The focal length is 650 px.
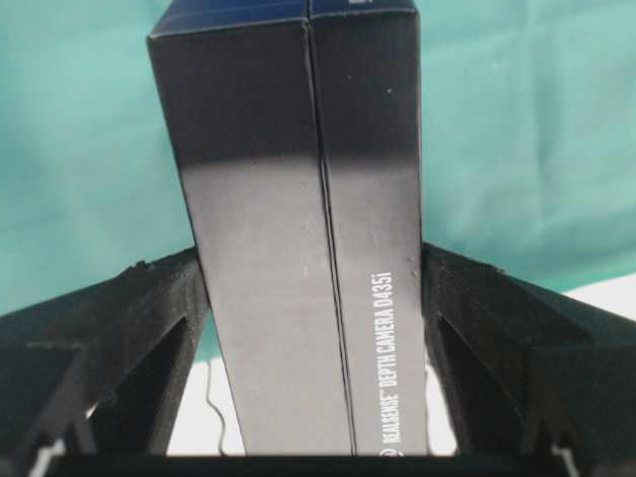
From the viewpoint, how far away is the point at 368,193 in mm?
137

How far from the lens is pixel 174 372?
0.136 meters

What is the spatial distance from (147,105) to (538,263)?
0.349 metres

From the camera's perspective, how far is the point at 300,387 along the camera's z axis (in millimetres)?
167

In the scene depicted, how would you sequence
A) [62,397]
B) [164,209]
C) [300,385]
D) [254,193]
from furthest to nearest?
1. [164,209]
2. [300,385]
3. [254,193]
4. [62,397]

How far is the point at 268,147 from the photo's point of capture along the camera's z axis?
131mm

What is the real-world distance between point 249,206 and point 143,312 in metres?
0.036

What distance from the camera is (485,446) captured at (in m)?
0.123

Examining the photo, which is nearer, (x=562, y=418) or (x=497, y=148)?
(x=562, y=418)

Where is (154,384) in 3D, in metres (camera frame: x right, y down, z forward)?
(-0.034, 0.030, 0.133)

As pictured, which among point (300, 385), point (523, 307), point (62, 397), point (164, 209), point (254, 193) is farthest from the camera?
point (164, 209)

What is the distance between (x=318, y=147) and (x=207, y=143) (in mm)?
22

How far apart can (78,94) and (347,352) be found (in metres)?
0.362

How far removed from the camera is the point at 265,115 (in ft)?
0.415

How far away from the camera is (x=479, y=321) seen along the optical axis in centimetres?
11.9

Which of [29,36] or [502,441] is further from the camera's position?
[29,36]

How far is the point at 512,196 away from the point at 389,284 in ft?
1.326

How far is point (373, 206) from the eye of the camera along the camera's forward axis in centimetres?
13.9

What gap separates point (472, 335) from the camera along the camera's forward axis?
12.5 centimetres

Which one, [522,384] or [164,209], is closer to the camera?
[522,384]

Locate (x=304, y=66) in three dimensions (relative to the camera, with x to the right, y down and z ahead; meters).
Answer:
(-0.002, -0.032, 0.120)

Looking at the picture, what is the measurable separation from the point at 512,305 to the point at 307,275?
2.03 inches

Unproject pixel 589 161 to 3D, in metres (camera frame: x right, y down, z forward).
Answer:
(0.217, -0.061, 0.519)
